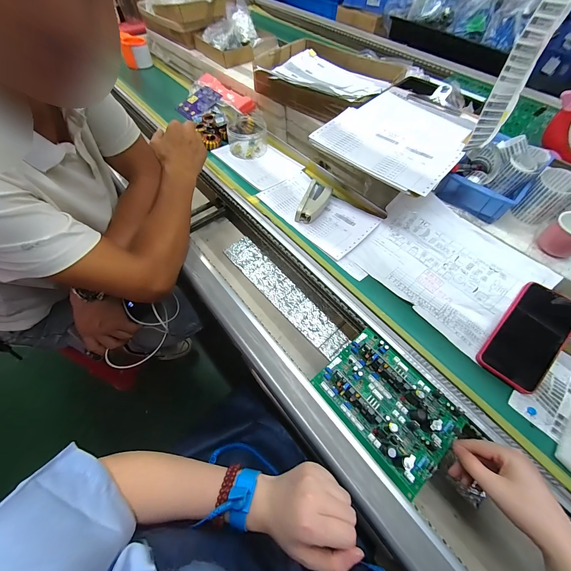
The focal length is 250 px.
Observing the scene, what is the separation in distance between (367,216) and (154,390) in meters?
1.062

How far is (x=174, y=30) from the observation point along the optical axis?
877 mm

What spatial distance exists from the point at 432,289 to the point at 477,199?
19.5 centimetres

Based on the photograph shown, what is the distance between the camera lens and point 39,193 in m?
0.318

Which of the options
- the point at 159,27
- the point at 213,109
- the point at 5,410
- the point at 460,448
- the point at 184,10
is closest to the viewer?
the point at 460,448

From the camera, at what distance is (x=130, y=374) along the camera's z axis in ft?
3.355

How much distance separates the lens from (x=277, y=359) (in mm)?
375

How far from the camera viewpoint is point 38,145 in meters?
0.314

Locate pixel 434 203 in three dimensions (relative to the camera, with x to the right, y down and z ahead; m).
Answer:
(0.288, -0.159, 0.483)

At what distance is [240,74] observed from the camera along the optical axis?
0.817 metres

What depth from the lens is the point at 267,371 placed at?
0.370m

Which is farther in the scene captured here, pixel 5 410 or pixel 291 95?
pixel 5 410

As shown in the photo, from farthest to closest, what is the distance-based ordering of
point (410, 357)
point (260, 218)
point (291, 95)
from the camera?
point (291, 95) > point (260, 218) > point (410, 357)

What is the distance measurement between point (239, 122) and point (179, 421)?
3.643ft

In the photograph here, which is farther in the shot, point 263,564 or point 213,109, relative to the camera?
point 213,109

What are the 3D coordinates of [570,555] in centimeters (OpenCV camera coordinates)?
(26.1, 24.7, 22.9)

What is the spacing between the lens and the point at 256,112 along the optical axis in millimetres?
813

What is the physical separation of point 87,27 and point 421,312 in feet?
1.803

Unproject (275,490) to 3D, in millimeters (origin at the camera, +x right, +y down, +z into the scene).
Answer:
(-11, 225, 275)

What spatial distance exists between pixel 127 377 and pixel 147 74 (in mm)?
1146

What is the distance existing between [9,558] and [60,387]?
4.234 ft

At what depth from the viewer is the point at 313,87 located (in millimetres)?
600

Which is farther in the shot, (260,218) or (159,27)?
(159,27)
